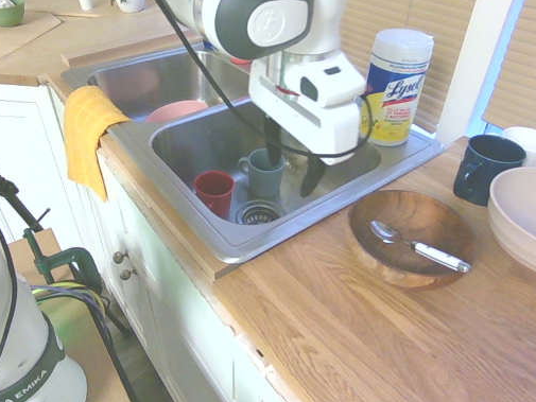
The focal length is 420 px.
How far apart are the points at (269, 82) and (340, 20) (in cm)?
14.0
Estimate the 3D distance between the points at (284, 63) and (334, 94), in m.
0.072
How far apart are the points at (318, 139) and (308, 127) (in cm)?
2.2
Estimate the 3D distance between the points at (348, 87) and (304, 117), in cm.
7.9
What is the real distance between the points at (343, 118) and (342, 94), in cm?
2.7
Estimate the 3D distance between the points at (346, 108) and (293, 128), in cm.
9.6
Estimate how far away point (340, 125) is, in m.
0.468
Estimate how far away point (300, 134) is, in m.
0.539
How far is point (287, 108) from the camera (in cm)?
55.0
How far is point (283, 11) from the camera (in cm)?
39.5
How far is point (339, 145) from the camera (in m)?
0.480
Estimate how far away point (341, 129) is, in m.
0.471
